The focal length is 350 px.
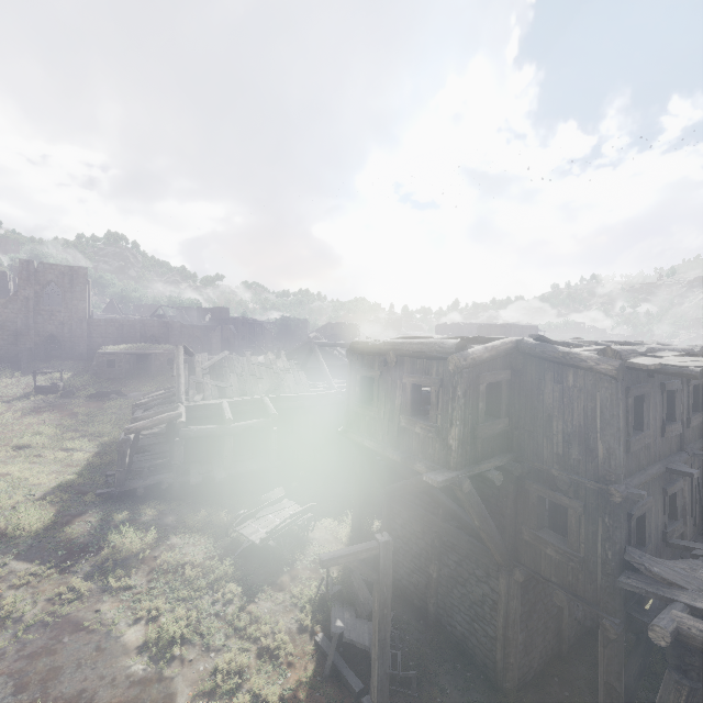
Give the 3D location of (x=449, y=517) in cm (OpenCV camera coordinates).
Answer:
(304, 515, 1088)

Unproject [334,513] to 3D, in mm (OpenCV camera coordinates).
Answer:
(-836, 7958, 17266)

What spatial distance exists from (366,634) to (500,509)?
511 centimetres

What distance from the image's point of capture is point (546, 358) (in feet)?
28.8

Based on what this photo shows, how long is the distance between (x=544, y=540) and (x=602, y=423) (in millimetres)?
3272

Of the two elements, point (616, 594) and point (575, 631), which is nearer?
point (616, 594)

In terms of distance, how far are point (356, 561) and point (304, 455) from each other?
748 inches

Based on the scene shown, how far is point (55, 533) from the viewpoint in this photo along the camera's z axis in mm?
13039

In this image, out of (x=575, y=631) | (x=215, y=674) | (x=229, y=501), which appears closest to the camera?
(x=215, y=674)

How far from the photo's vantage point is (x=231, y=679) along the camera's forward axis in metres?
8.76

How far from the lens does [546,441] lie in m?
8.66

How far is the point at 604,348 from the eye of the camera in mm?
7867

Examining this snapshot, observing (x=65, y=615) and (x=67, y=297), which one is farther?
(x=67, y=297)

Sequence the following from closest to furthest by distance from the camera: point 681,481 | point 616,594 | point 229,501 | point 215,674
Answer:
point 616,594 → point 215,674 → point 681,481 → point 229,501

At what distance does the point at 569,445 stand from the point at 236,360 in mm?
19973

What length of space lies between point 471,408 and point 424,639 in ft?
25.4

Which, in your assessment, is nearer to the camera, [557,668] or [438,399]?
[438,399]

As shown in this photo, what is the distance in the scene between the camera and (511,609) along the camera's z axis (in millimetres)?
9133

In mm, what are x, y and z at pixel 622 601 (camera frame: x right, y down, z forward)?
(5759, 5315, 7477)

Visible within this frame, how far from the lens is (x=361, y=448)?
39.9 feet

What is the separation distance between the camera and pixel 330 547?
1425 cm

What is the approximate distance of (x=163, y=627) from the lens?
32.8 feet

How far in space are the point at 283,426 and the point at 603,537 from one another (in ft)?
54.5
